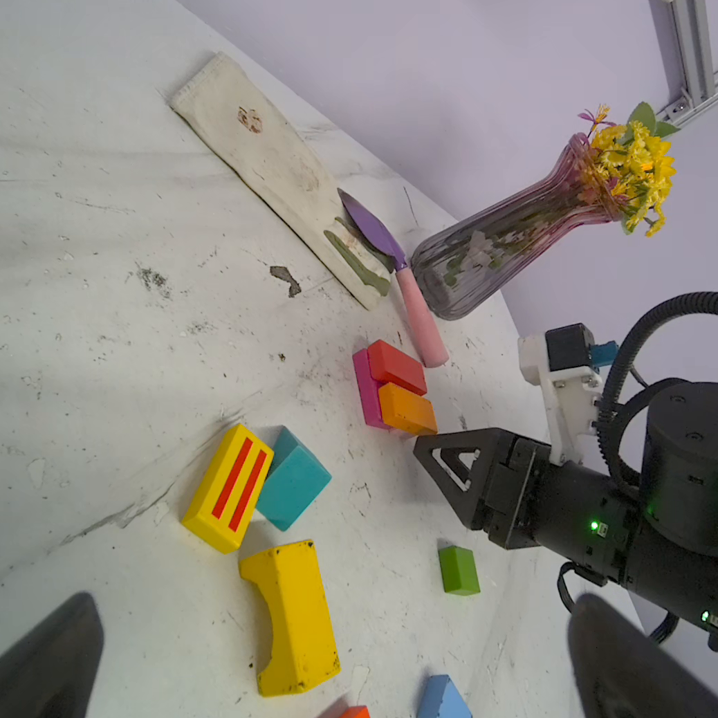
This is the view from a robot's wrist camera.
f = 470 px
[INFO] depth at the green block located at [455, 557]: 36.5 cm.
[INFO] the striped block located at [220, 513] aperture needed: 3.0 cm.
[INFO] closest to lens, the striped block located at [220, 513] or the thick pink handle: The striped block.
